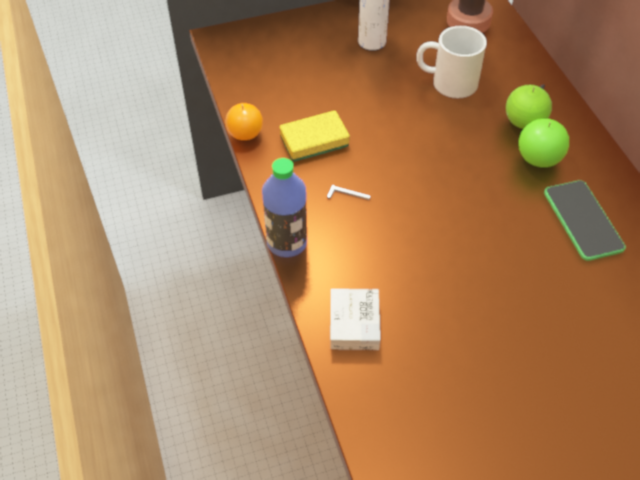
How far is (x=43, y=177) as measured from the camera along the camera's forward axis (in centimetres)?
105.9

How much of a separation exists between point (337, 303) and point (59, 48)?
6.614 ft

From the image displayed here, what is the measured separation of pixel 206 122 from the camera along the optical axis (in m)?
2.176

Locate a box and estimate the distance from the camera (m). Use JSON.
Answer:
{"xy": [355, 319], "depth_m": 1.187}

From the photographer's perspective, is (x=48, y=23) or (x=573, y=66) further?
(x=48, y=23)

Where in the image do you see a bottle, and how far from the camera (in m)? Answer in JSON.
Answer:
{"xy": [285, 210], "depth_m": 1.199}

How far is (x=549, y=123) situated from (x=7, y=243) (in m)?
1.600

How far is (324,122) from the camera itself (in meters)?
1.434

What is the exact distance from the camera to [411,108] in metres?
1.493

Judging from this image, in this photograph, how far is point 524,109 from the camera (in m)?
1.408

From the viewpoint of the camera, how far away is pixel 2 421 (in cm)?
198.5

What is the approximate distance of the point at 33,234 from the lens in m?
0.936

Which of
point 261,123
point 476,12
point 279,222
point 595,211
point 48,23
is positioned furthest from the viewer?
point 48,23

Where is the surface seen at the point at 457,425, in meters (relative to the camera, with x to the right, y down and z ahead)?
(0.187, 0.252, 1.116)

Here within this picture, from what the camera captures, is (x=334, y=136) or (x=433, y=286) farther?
(x=334, y=136)

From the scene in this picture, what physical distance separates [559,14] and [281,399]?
1.090 meters

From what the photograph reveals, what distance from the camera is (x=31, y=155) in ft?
3.318

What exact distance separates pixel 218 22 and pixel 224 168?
500mm

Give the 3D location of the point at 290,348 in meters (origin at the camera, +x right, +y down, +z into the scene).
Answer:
(-0.076, 0.279, 2.104)
